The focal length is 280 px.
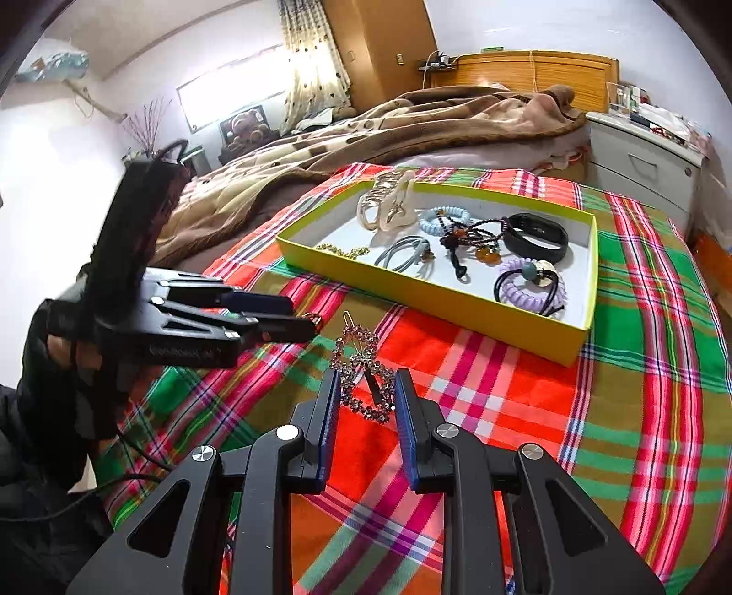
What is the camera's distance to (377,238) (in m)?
0.278

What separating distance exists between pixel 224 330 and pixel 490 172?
39.4 cm

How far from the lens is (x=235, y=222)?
0.553 meters

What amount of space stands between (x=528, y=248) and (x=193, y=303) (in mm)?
266

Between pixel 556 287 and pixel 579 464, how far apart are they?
112 mm

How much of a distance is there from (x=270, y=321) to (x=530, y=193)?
0.314 m

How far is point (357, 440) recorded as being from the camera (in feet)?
0.459

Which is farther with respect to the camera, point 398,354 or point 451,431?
point 398,354

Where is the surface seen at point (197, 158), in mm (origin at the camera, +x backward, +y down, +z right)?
(-1903, -1313, -1464)

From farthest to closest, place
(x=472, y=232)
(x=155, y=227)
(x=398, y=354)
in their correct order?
(x=472, y=232) > (x=398, y=354) > (x=155, y=227)

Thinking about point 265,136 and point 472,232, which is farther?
point 265,136

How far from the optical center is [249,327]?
0.150 m

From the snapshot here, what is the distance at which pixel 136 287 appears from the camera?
0.118 metres

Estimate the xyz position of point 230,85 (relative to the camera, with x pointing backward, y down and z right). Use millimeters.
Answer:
(-1719, -1985, -1197)

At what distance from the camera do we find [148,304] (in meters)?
0.123

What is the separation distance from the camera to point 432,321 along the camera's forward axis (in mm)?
188

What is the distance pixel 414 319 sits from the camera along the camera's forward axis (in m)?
0.192
